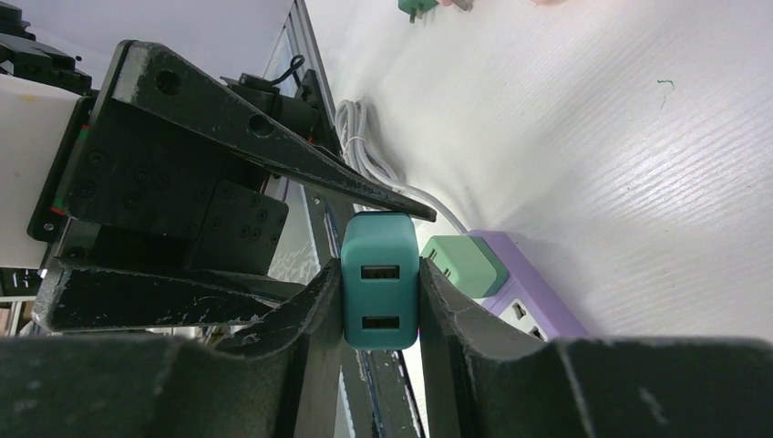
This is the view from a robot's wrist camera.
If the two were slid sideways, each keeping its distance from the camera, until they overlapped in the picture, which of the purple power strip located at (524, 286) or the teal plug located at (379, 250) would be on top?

the teal plug

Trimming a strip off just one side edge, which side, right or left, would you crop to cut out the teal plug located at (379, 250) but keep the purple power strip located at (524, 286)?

left

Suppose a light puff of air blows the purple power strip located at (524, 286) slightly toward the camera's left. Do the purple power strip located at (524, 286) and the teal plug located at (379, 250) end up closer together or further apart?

closer together

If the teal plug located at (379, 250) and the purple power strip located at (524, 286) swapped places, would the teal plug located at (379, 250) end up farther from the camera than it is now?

yes

